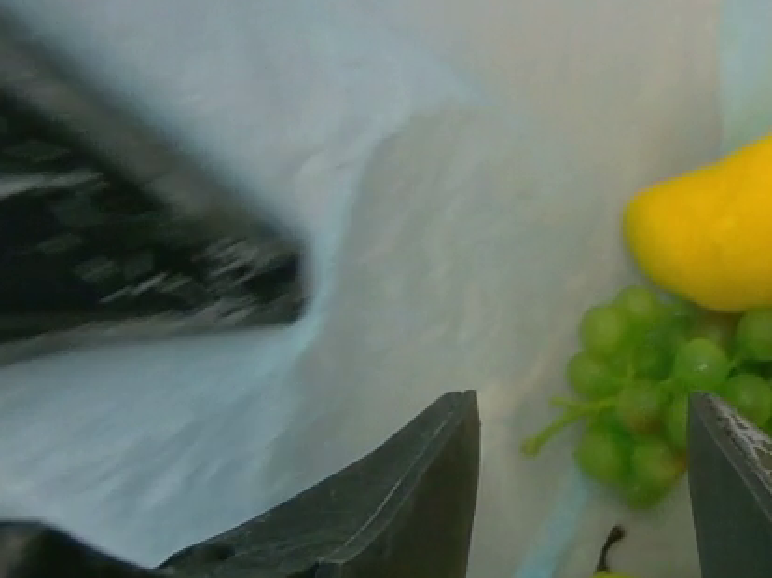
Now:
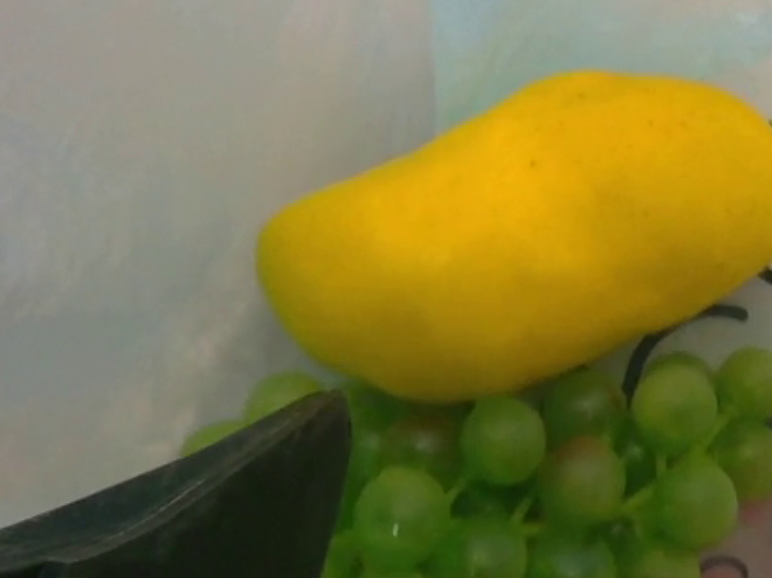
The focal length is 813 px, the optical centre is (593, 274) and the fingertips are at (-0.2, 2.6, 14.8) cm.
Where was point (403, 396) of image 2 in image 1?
[705, 305]
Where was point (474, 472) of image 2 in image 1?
[745, 353]
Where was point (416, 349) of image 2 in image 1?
[715, 279]
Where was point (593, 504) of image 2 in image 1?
out of view
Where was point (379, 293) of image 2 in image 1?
[696, 246]
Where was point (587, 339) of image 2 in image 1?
out of view
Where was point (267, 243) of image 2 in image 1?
[629, 214]
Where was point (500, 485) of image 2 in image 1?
[761, 361]
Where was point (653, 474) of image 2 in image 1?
out of view
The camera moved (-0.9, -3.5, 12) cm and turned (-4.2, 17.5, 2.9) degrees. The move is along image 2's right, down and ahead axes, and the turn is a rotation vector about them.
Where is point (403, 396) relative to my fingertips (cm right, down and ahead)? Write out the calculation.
In image 1: (705, 305)
Lens distortion: small
With the camera's turn undone = (705, 305) rotated by (4.2, -17.5, -2.9) degrees = (455, 246)
Parallax in y = 246 - 396 = -150 px
Pixels from centre = 246 - 274 = -28 px
Depth = (focal length * move down - pixels from centre * move ahead) / parallax = (813 * (-3.5) - (-28) * 12) / (-150) = (-2845.5 - (-336)) / (-150) = -2509.5 / (-150) = 16.7 cm
Right of the camera = (x - centre x) * depth / focal length = (403 - 593) * 16.7 / 813 = -3.9 cm
Down from the camera = (y - centre y) * depth / focal length = (396 - 274) * 16.7 / 813 = 2.5 cm
From the fingertips = (right, down, depth) - fingertips = (-3.9, 2.5, 16.7) - (-0.2, 2.6, 14.8) = (-3.7, -0.1, 1.9) cm
Between the fingers? maybe
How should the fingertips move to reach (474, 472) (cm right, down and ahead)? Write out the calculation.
In image 1: (745, 353)
Lens distortion: small
With the camera's turn undone = (745, 353) rotated by (4.2, -17.5, -2.9) degrees = (497, 291)
Parallax in y = 291 - 472 = -181 px
Pixels from centre = 291 - 274 = 17 px
Depth = (focal length * move down - pixels from centre * move ahead) / parallax = (813 * (-3.5) - 17 * 12) / (-181) = (-2845.5 - 204) / (-181) = -3049.5 / (-181) = 16.8 cm
Right of the camera = (x - centre x) * depth / focal length = (474 - 593) * 16.8 / 813 = -2.5 cm
Down from the camera = (y - centre y) * depth / focal length = (472 - 274) * 16.8 / 813 = 4.1 cm
From the fingertips = (right, down, depth) - fingertips = (-2.5, 4.1, 16.8) - (-0.2, 2.6, 14.8) = (-2.3, 1.5, 2.0) cm
Between the fingers? no
